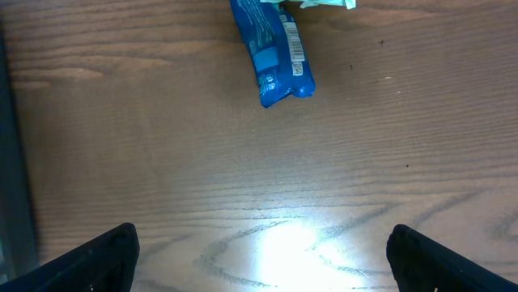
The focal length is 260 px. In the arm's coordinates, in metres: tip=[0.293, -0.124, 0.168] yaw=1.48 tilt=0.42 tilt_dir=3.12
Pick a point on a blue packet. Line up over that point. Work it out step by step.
Blue packet: at (267, 25)
Going straight down, the gripper lands at: (265, 173)
Error right in the image: about 0.002 m
Error up in the image: about 0.136 m
Image right, in the arm's axes = (cos(yaw), sin(yaw)) = (cos(1.48), sin(1.48)) = (0.091, 0.996)
Image up, in the arm's axes = (-sin(yaw), cos(yaw)) = (-0.996, 0.091)
Move = error right * image right + error up * image up = 0.002 * (0.091, 0.996) + 0.136 * (-0.996, 0.091) = (-0.135, 0.014) m
New position = tip + move = (0.293, -0.124) + (-0.135, 0.014) = (0.158, -0.110) m
Length of the move = sqrt((-0.135)^2 + 0.014^2) = 0.136 m
Already lined up (within 0.02 m)? 0.136 >= 0.02, so no
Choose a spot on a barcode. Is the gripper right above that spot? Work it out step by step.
Barcode: at (290, 27)
Going straight down, the gripper lands at: (265, 173)
Error right in the image: about 0.021 m
Error up in the image: about 0.133 m
Image right, in the arm's axes = (cos(yaw), sin(yaw)) = (cos(1.48), sin(1.48)) = (0.091, 0.996)
Image up, in the arm's axes = (-sin(yaw), cos(yaw)) = (-0.996, 0.091)
Move = error right * image right + error up * image up = 0.021 * (0.091, 0.996) + 0.133 * (-0.996, 0.091) = (-0.131, 0.033) m
New position = tip + move = (0.293, -0.124) + (-0.131, 0.033) = (0.162, -0.091) m
Length of the move = sqrt((-0.131)^2 + 0.033^2) = 0.135 m
Lined up (within 0.02 m)? 0.135 >= 0.02, so no
